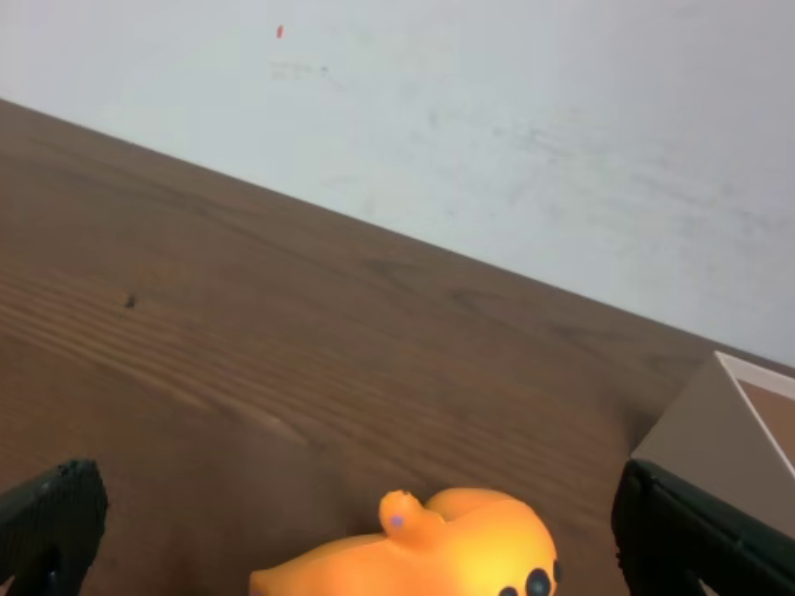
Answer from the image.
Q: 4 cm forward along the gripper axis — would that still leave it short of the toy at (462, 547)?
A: Yes.
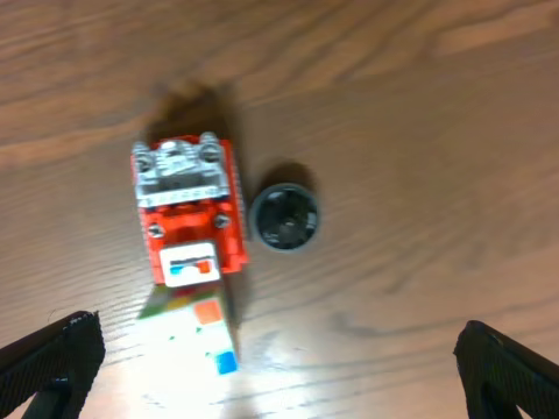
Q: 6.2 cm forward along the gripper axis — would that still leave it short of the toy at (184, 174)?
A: Yes.
